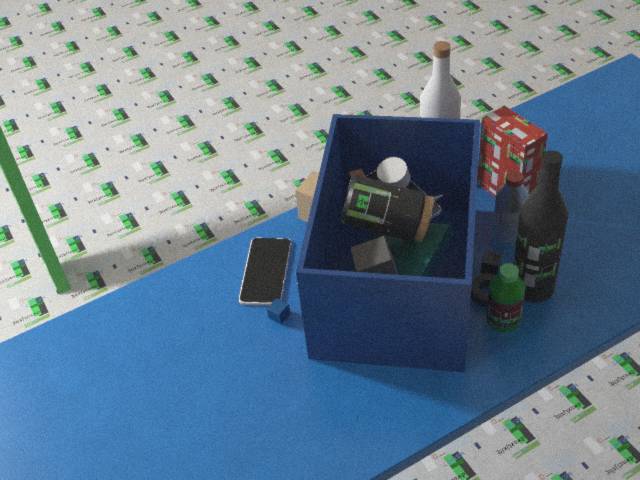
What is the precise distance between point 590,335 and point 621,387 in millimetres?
1021

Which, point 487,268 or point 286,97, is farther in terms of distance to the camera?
point 286,97

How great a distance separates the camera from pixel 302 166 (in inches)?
122.00

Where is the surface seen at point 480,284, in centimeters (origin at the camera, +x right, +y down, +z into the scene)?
(28.2, 7.8, 152.7)

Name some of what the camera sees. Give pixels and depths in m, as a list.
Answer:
- bottle (508,209): 1.531 m
- block (374,257): 1.390 m

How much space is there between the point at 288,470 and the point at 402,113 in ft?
7.02

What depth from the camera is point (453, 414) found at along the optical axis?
1367 millimetres

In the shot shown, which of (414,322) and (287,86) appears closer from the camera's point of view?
(414,322)

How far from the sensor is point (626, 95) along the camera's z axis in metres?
1.88

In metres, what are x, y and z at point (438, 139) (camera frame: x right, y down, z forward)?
(0.211, -0.179, 1.552)

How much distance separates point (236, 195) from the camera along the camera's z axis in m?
3.02

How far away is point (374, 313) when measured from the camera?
4.413ft

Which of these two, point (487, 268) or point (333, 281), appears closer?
point (333, 281)

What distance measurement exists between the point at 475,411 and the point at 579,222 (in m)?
0.47

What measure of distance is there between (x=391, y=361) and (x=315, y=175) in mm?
418

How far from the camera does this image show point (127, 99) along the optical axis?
3.46 meters

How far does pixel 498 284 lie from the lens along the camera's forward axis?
4.623 ft

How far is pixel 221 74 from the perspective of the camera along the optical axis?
352.4cm
